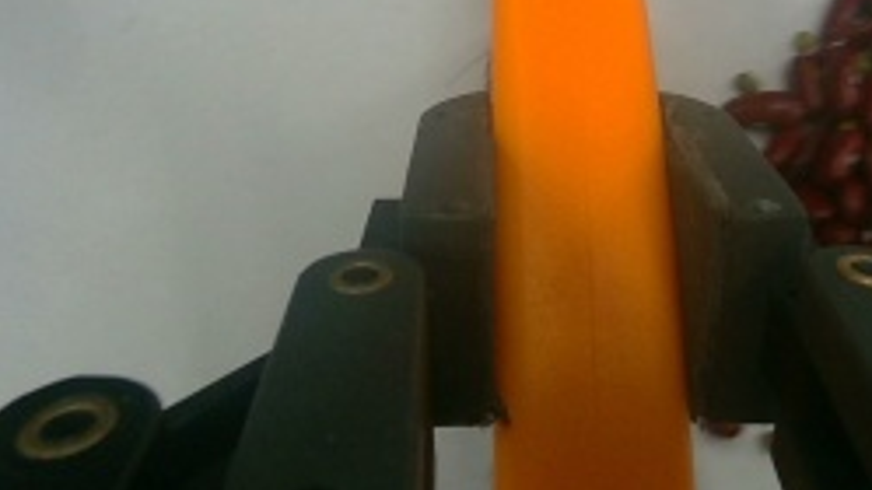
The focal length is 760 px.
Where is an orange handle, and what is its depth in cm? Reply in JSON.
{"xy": [593, 477], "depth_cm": 7.7}
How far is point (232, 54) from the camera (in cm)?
19.5
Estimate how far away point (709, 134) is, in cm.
9.5
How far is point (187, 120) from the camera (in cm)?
18.8
